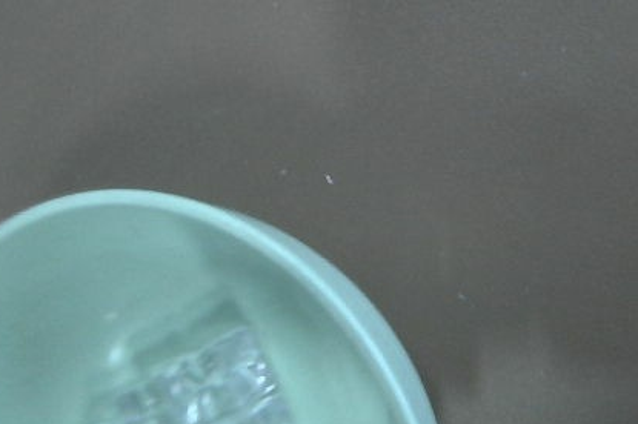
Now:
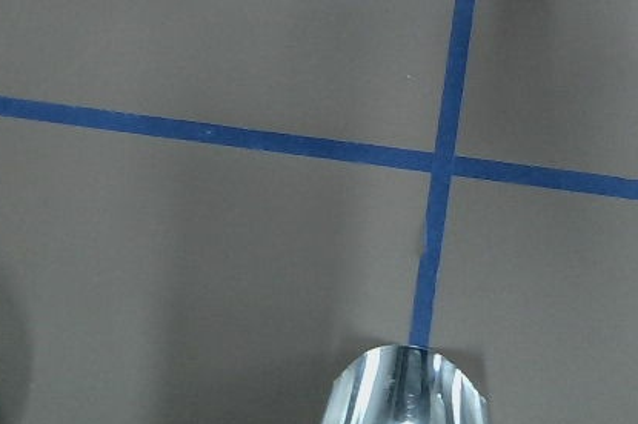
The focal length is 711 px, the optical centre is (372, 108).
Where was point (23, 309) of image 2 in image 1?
[410, 162]
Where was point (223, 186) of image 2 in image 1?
out of view
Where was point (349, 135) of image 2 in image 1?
out of view
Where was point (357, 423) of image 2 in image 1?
out of view
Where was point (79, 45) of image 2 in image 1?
out of view
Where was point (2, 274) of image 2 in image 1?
[353, 111]
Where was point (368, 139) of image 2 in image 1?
out of view
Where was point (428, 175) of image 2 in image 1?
out of view
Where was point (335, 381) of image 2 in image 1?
out of view
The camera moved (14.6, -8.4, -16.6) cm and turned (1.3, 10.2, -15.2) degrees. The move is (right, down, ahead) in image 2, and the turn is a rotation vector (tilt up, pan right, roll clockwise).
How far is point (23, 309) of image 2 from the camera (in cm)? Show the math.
In image 1: (410, 162)
Lens distortion: small
Corrected for the turn = (410, 162) rotated by (-1.3, -10.2, 15.2) degrees = (266, 170)
Parallax in x = 266 - 23 = 243 px
Pixels from centre = 266 - 372 = -106 px
Depth = (focal length * move right - pixels from centre * move ahead) / parallax = (711 * 14.6 - (-106) * (-16.6)) / 243 = (10380.6 - 1759.6) / 243 = 8621 / 243 = 35.5 cm
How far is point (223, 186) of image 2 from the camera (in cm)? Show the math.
In image 1: out of view, so can't triangulate
Depth ~ 35.5 cm
